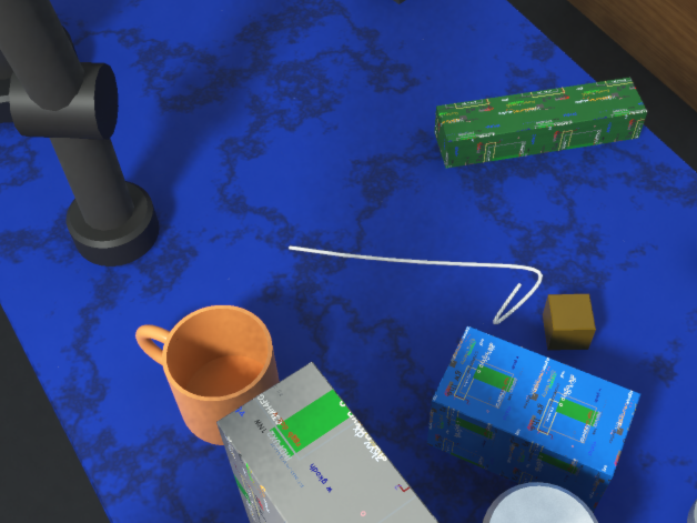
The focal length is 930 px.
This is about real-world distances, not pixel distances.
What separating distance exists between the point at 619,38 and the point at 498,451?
1601 millimetres

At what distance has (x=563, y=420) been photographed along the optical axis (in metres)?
0.63

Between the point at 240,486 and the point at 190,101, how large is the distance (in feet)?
1.58

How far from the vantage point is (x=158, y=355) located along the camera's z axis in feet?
2.38

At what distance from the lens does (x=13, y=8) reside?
1.871 feet

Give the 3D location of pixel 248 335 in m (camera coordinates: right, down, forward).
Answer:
(-0.077, 0.057, 0.717)

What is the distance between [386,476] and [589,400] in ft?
0.77

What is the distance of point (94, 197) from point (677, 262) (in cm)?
49.1

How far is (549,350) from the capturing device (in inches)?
29.49

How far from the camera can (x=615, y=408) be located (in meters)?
0.64

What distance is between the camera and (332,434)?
474 millimetres

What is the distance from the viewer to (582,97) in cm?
85.7

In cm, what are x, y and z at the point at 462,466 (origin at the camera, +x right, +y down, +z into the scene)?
(8.5, 15.4, 69.5)

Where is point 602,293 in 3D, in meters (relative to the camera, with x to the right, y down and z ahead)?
(0.214, 0.027, 0.778)

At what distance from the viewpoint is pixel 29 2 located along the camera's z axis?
57.5 cm

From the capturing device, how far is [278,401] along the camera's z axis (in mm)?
486

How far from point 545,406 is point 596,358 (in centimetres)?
12.5
